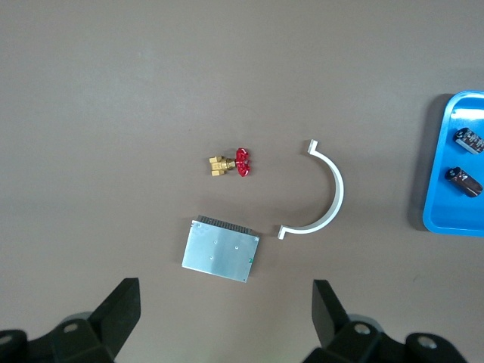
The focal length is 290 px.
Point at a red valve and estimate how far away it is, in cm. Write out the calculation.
Position in the image: (243, 155)
Opposite edges: (242, 148), (242, 176)
Size in the image = 176 − 148 = 28 px
Real size ≈ 5.0 cm
Distance = focal length × real size ÷ size in the image = 290 × 5.0 ÷ 28 = 51.8 cm
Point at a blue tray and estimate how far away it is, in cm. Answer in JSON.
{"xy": [451, 213], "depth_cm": 57.5}
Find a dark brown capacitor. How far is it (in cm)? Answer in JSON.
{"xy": [466, 138], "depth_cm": 51.8}
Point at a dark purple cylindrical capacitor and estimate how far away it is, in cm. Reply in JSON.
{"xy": [459, 178], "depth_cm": 53.4}
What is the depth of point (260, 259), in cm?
59.8
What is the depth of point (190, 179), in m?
0.57
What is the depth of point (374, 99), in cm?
53.7
